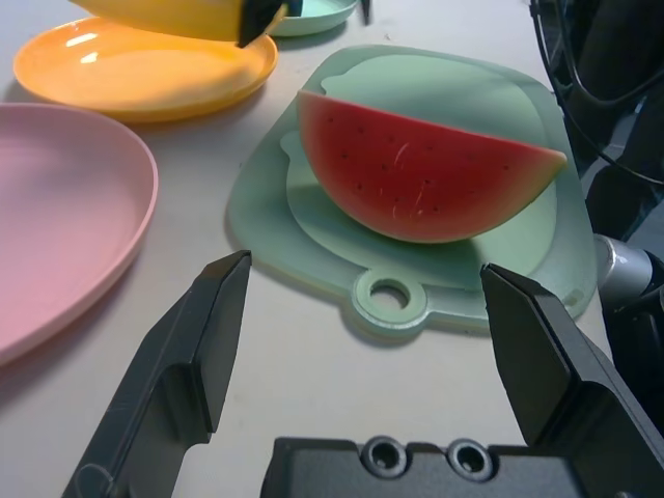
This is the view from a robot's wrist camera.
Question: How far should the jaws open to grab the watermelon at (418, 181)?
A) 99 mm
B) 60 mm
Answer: B

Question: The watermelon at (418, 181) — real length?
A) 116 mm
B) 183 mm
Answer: A

